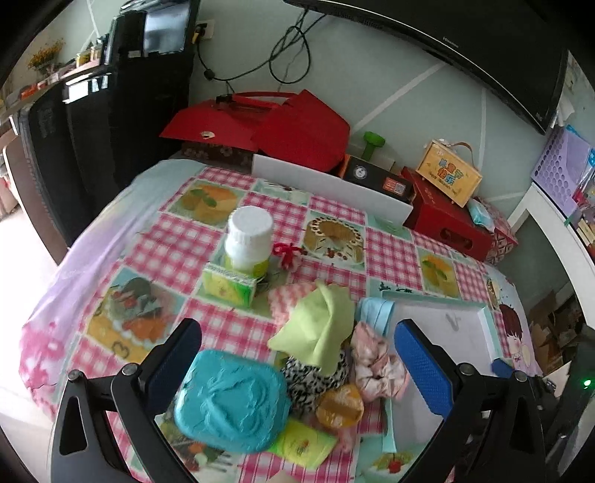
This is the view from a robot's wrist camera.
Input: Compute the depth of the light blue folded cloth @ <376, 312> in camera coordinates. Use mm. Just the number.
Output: 255
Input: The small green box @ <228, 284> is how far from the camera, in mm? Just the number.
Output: 255
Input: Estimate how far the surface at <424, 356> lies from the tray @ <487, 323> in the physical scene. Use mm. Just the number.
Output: 437
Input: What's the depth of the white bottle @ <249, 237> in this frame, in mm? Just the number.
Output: 236
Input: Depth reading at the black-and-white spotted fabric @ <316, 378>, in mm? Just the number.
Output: 195
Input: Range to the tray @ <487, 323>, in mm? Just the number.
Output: 330
